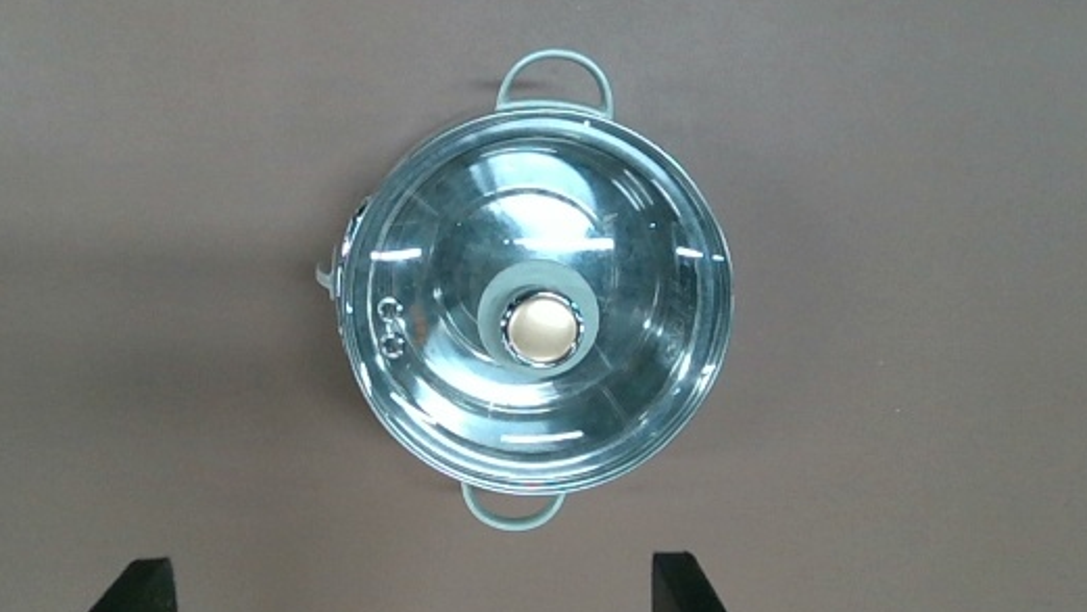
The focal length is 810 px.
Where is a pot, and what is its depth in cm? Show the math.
Position in the image: (530, 280)
Opposite edges: (385, 427), (685, 175)
Apparent span = √((685 − 385)² + (427 − 175)²) = 392 px
Physical span ≈ 24.0 cm
Distance = focal length × physical span / apparent span = 810 × 24.0 / 392 = 49.6 cm
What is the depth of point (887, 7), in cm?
58.8
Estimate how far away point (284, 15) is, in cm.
59.1
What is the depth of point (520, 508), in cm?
65.2
